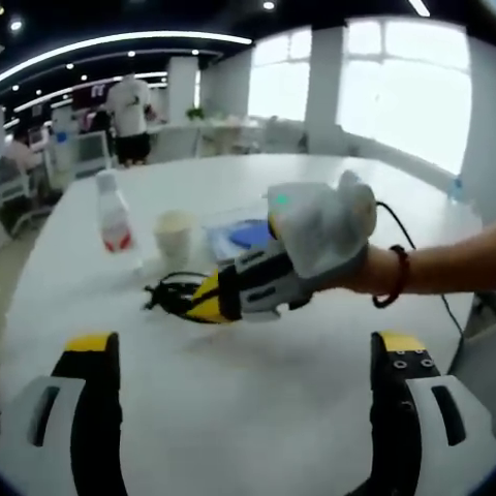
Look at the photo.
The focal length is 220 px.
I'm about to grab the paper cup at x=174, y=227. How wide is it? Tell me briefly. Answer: In reality, the paper cup at x=174, y=227 is 2.1 inches wide.
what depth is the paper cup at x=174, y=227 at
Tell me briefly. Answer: Looking through the camera, the paper cup at x=174, y=227 is about 12.5 inches away.
